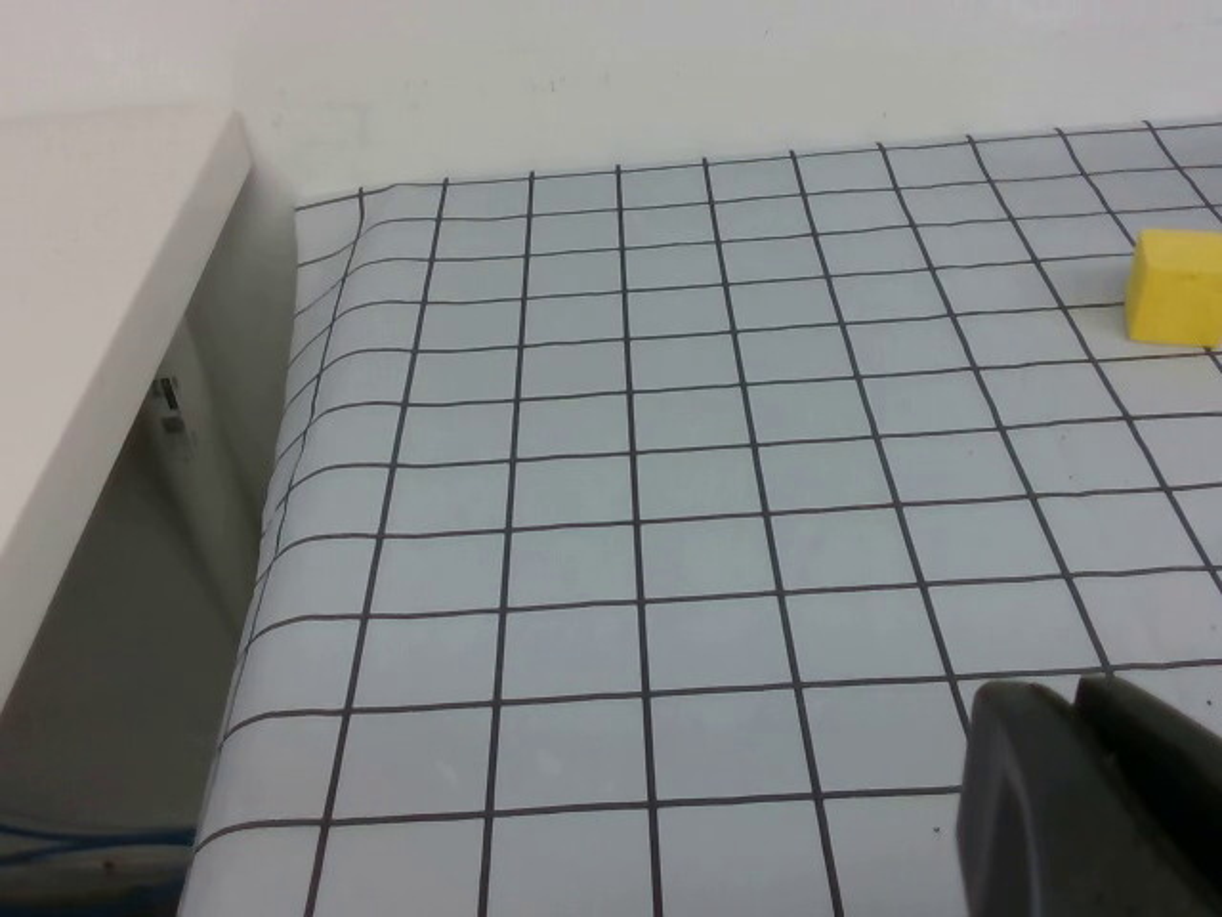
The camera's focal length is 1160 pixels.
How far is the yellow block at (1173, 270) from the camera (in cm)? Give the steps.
Physical size ≈ 5.3 cm
Opposite edges: (1173, 230), (1173, 344)
Size in pixels = 344 - 230 = 114 px
Distance = focal length * physical size / size in pixels = 1160 * 5.3 / 114 = 53.9 cm
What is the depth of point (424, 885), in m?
0.345
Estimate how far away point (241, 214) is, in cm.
70.9
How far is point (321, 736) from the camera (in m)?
0.388
